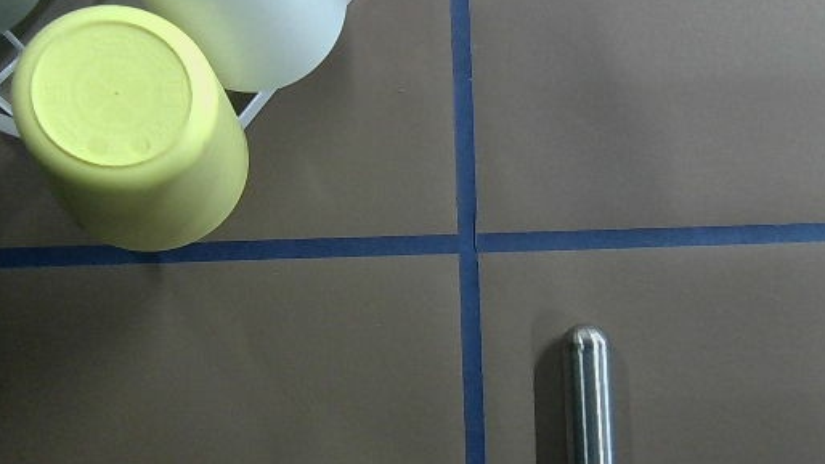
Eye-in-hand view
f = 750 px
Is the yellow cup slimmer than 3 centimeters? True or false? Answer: false
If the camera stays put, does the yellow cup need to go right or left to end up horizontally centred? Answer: right
